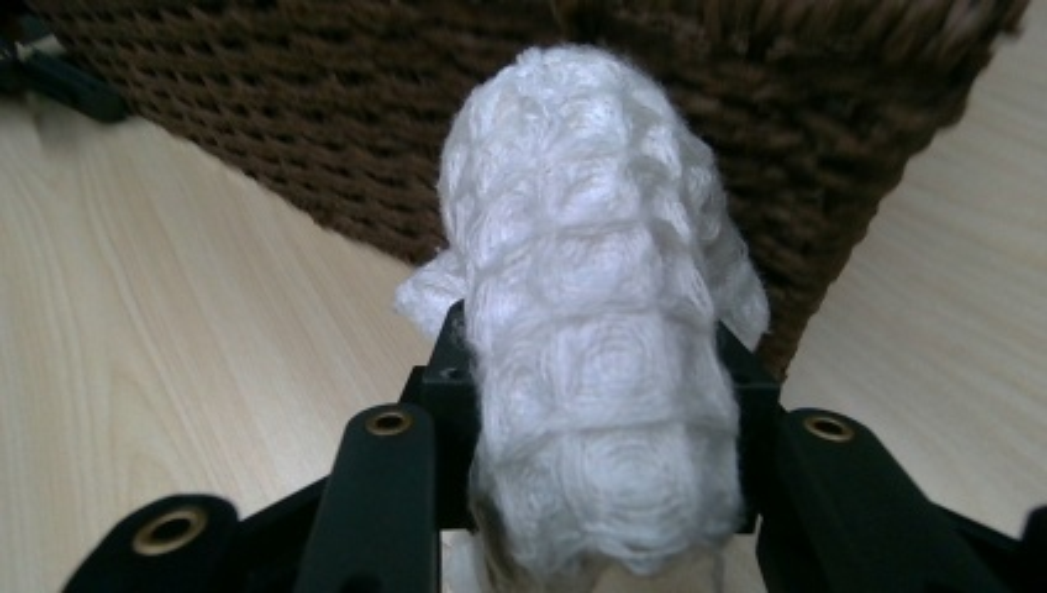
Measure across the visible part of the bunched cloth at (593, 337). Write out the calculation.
Real size ≈ 6.9 cm
Endpoints: (504, 67), (668, 562)
Size in pixels = √((668 − 504)² + (562 − 67)²) = 521 px
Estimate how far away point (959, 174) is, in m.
0.207
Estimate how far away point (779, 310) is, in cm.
11.4
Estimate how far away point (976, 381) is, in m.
0.161
